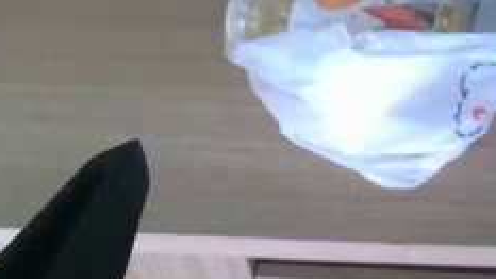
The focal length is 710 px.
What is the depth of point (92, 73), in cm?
57.5
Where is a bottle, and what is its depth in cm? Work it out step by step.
Pixel: (301, 5)
Edges: (243, 12), (449, 4)
Apparent span = sqrt((449 - 243)^2 + (12 - 4)^2) = 206 px
Physical span: about 15.7 cm
Distance = focal length * physical span / apparent span = 710 * 15.7 / 206 = 54.1 cm
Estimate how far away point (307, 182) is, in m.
0.516
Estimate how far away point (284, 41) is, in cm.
46.3
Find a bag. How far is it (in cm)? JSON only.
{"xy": [382, 94], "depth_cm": 45.1}
